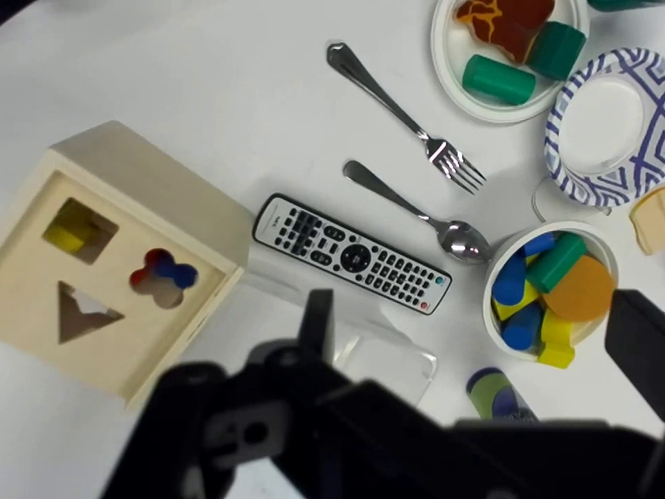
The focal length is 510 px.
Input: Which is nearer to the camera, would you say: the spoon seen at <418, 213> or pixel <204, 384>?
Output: Pixel <204, 384>
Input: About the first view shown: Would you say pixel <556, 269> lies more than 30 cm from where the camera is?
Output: Yes
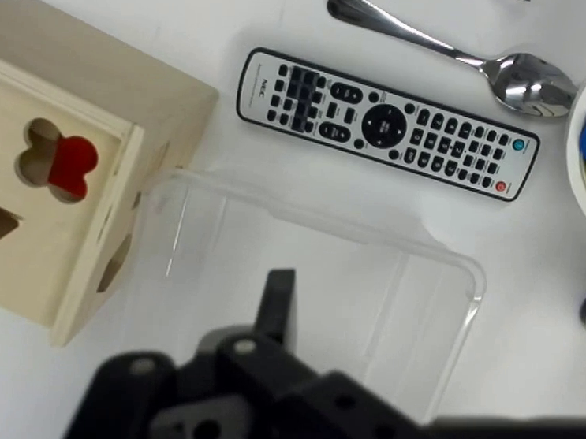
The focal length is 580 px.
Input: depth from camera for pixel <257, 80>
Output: Roughly 37.8 cm
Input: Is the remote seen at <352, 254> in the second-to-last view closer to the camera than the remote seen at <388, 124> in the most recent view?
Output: No
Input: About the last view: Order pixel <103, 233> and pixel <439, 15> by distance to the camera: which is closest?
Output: Pixel <103, 233>
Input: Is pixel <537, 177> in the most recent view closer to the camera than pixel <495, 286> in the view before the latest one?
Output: Yes
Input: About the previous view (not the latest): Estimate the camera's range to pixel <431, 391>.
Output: Roughly 58.3 cm
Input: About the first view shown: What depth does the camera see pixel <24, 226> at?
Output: Roughly 33.4 cm
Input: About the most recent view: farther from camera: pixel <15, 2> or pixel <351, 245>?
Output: Pixel <351, 245>
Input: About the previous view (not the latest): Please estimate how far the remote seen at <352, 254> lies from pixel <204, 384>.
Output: Roughly 38.0 cm
